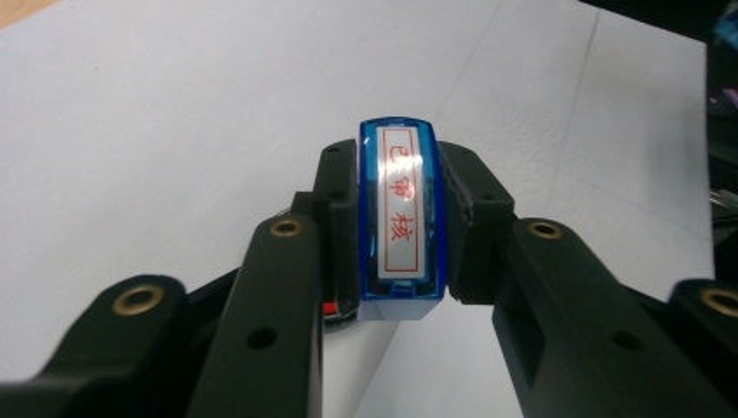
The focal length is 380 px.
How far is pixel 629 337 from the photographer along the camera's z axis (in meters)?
0.054

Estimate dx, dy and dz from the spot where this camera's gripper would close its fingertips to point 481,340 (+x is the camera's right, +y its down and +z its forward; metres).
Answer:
(0.052, 0.071, 0.083)

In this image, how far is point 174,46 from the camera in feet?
0.915

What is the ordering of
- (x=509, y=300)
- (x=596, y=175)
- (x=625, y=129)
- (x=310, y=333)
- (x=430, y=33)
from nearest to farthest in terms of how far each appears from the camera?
(x=310, y=333)
(x=509, y=300)
(x=596, y=175)
(x=625, y=129)
(x=430, y=33)

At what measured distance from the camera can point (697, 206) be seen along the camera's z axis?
0.261 meters

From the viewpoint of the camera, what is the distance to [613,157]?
0.276m

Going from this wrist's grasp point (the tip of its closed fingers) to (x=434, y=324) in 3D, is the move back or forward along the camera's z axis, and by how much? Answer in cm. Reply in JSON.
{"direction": "forward", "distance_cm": 8.5}

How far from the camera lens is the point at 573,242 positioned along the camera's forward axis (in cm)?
7.5

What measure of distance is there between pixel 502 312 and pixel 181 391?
6.5 centimetres

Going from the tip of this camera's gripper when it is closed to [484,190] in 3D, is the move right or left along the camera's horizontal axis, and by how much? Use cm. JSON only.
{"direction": "right", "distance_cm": 2.2}

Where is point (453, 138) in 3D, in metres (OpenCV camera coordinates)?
(0.059, -0.049, 0.264)

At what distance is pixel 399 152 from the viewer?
0.347 ft

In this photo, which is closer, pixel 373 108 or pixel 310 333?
pixel 310 333

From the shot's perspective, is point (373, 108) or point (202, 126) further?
point (373, 108)

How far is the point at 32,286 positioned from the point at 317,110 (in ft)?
0.600

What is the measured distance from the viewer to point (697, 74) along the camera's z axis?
1.144 ft

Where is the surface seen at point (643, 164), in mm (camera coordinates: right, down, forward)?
(202, -33, 276)

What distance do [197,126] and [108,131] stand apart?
0.052 meters

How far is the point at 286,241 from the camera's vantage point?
7.5cm

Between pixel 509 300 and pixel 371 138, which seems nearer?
pixel 509 300

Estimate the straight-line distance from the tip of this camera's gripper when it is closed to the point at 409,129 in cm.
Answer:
2.0

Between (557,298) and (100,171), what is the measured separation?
0.799 feet

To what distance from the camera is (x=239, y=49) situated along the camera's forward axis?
285 mm

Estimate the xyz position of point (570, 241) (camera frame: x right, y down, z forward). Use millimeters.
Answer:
(40, 6, 75)

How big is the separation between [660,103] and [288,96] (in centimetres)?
30.9

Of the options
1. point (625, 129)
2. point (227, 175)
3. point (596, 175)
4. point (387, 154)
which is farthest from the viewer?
point (625, 129)

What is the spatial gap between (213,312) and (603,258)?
0.231 m
